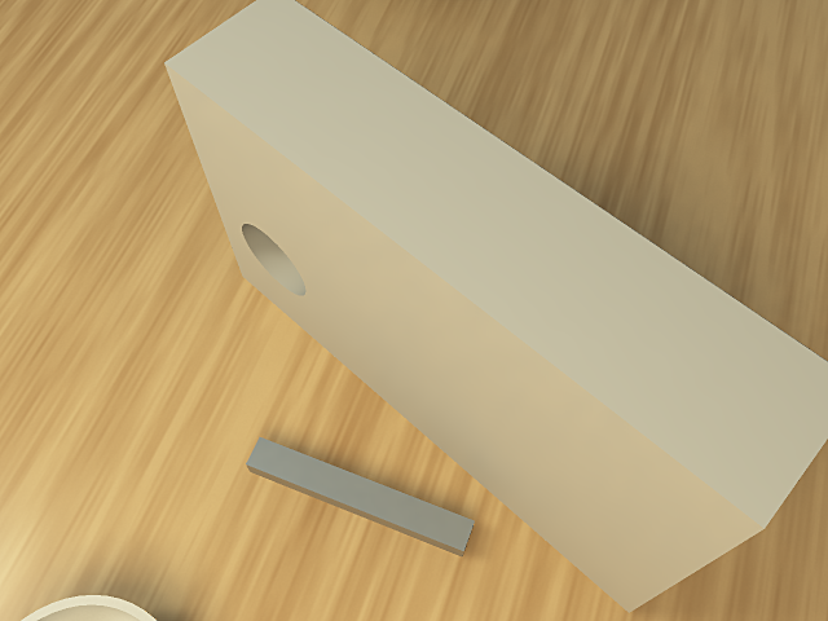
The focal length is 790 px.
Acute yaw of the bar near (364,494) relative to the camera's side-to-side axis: 22 deg
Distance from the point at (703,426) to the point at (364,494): 13.7 centimetres
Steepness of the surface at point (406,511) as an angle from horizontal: 0 deg
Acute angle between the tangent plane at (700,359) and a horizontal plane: 0 deg
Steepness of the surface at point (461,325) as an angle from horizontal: 90 deg
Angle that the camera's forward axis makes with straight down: 29 deg
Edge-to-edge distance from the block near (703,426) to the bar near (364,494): 1.4 centimetres
